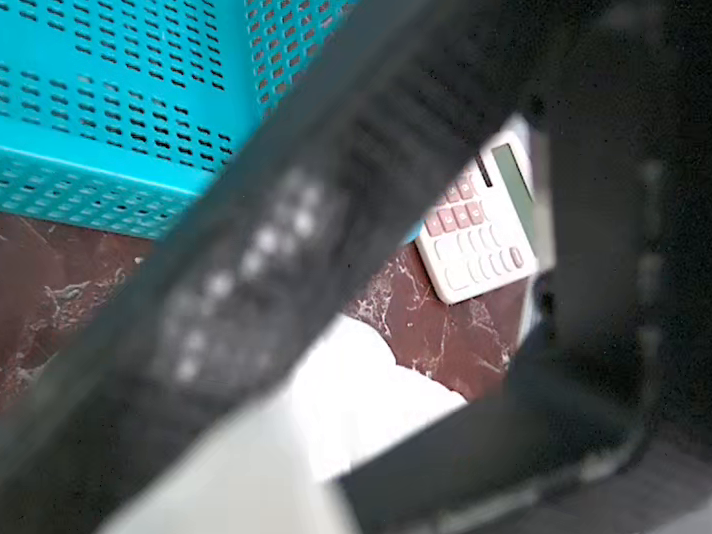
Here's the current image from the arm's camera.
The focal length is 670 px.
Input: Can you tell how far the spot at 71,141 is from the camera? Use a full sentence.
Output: In this image, the depth of the spot at 71,141 is roughly 0.236 meters.
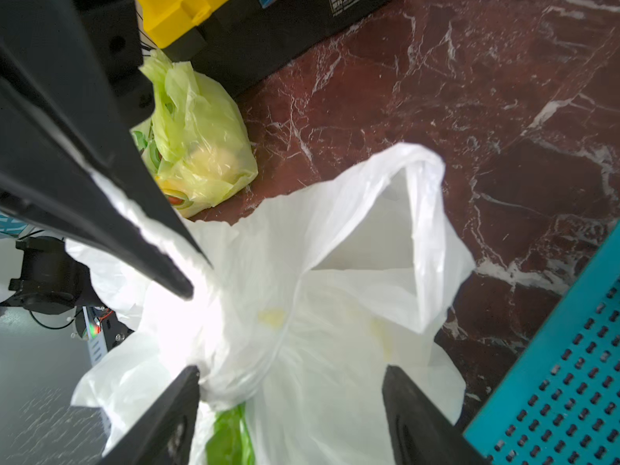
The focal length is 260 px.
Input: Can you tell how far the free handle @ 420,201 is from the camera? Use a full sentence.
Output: In this image, the depth of the free handle @ 420,201 is roughly 0.088 meters.
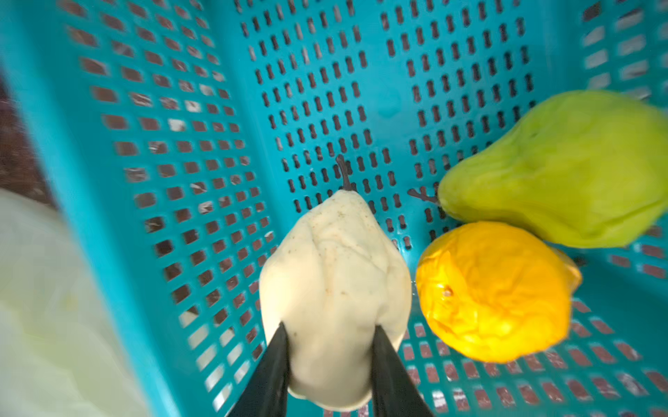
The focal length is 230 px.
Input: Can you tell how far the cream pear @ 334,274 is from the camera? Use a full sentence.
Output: In this image, the depth of the cream pear @ 334,274 is roughly 0.086 meters.
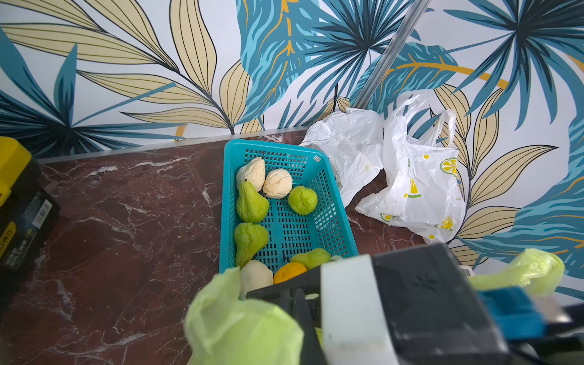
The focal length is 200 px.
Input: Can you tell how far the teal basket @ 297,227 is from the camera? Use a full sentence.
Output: In this image, the depth of the teal basket @ 297,227 is roughly 0.520 meters.
